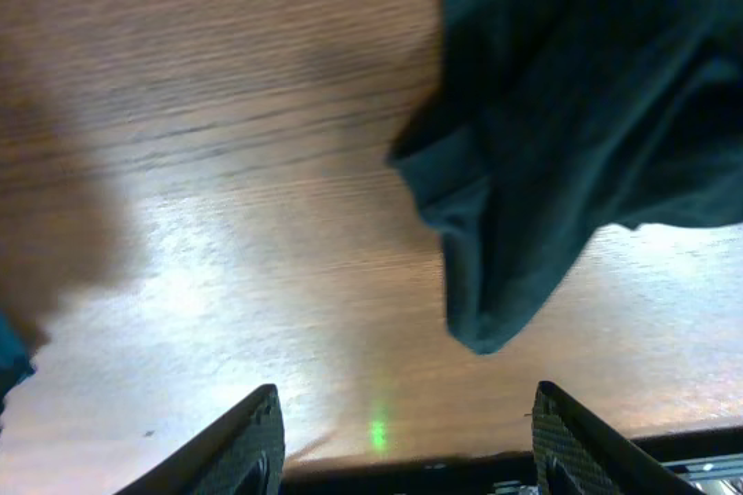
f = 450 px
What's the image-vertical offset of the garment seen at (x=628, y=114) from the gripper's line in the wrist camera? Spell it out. Up by four centimetres
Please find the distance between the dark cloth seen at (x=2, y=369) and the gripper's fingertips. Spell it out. Twenty-three centimetres
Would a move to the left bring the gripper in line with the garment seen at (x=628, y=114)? No
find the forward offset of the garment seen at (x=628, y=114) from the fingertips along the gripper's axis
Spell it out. Ten centimetres
